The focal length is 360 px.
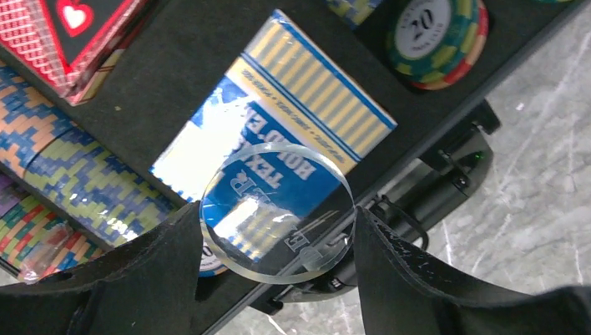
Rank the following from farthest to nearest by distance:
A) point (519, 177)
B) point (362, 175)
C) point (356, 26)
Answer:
point (519, 177)
point (362, 175)
point (356, 26)

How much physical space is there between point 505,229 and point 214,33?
0.666ft

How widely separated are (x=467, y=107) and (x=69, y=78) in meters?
0.17

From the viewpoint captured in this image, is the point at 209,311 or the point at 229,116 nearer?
the point at 229,116

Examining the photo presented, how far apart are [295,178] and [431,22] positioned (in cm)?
8.1

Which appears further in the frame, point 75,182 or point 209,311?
point 209,311

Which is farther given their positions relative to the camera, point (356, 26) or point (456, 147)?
point (456, 147)

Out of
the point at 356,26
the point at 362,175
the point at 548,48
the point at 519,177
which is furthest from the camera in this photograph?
the point at 519,177

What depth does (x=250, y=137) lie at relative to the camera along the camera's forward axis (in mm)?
153

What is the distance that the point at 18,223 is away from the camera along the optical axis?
0.18m

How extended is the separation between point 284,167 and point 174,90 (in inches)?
2.36

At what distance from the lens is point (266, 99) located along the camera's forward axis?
0.15 m

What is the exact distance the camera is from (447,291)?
6.6 centimetres

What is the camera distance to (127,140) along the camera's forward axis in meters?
0.17

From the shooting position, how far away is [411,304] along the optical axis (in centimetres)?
6.6

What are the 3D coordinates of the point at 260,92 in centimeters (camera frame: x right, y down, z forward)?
(-1.4, -3.0, 14.7)

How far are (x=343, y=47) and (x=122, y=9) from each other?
8.6 centimetres

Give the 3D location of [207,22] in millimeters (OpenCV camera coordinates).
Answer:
(-36, -59, 147)

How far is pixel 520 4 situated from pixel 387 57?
0.05 meters

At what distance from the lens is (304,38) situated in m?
0.14

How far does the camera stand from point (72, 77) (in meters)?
0.15

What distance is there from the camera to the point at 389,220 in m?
0.20

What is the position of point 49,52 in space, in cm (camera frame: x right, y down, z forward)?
(-9.9, -4.7, 14.5)
